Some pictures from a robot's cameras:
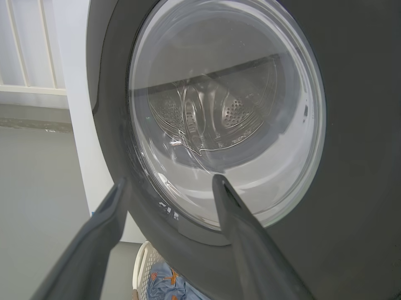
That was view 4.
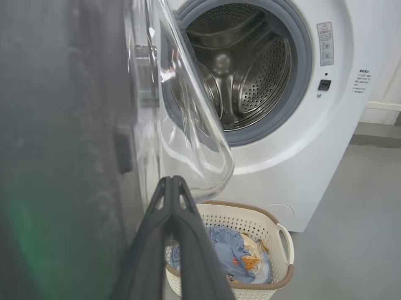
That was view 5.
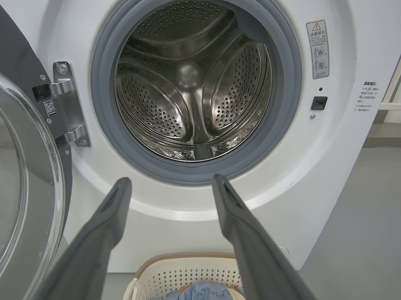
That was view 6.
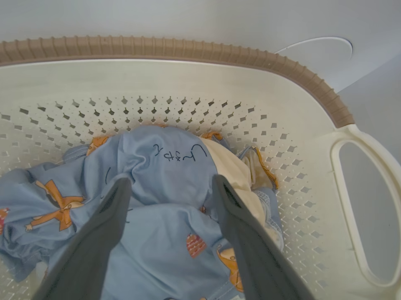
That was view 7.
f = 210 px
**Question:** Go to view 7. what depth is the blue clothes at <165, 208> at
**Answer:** Close to 15.9 cm.

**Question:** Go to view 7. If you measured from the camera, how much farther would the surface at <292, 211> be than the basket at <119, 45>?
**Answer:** The surface at <292, 211> is 7.1 cm farther back.

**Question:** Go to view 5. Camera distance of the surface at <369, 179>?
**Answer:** That's 99.7 cm.

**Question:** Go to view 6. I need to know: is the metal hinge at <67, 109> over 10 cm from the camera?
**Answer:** Yep.

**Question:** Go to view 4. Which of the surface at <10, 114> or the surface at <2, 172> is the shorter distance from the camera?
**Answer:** The surface at <2, 172> is nearer the lens.

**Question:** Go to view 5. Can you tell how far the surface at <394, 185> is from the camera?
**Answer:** Close to 96.3 cm.

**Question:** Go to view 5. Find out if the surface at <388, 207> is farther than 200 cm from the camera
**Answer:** Nope.

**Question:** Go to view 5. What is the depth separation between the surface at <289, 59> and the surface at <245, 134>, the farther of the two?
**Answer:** Estimated 7.5 cm.

